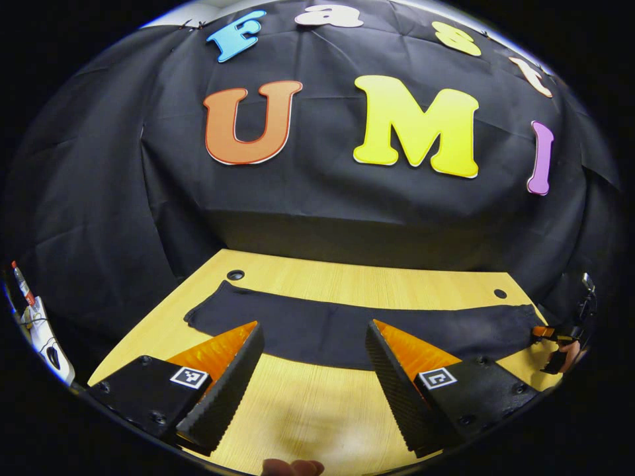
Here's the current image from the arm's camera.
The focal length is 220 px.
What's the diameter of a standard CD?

120 mm

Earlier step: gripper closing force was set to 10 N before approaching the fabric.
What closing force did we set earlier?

The closing force was set to 10 N.

Relative to the camera, is point [395, 363] farther off than the point at [355, 334]? True or false?

false

Taking depth into account, what's the distance between point [344, 133] and point [288, 328] in m? Digits only.

0.452

Checking: how far is point [217, 150] from my camera right now in m? Digits only.

0.391

So how far is point [300, 330] from the point at [355, 334] in m? Digits only.

0.111

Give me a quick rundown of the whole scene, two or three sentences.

A two-jaw gripper with orange inner parts reaches toward a table with a dark piece of fabric laid across it. Behind it hangs a black backdrop with colourful letters reading "Fast UMI". Part of a hand and some black equipment show at the right edge, and fingertips poke in at the bottom.

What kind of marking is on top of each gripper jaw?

Each jaw has a small square black-and-white fiducial-style tag on it.

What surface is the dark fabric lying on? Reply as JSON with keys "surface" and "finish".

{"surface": "table", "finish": "light wood grain"}

